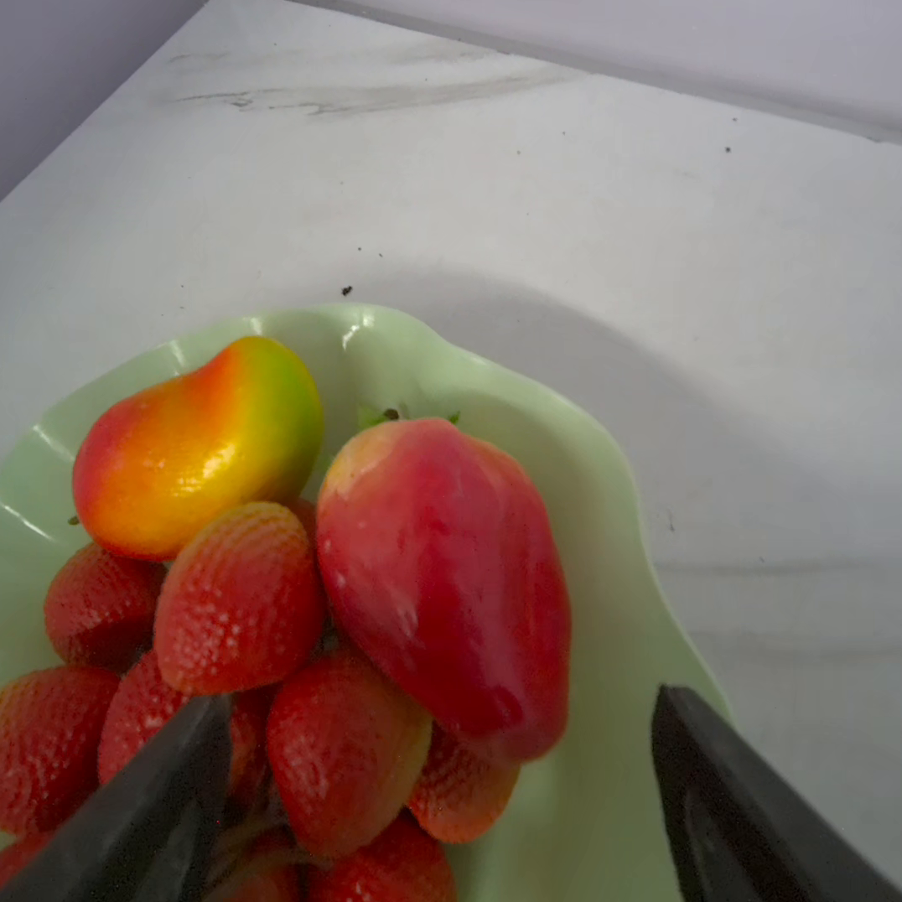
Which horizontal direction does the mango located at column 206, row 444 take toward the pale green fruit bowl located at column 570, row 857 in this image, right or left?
right

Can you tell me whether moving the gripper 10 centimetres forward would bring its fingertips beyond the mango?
Yes

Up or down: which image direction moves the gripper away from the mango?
down

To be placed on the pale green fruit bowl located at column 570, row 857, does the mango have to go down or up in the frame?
down

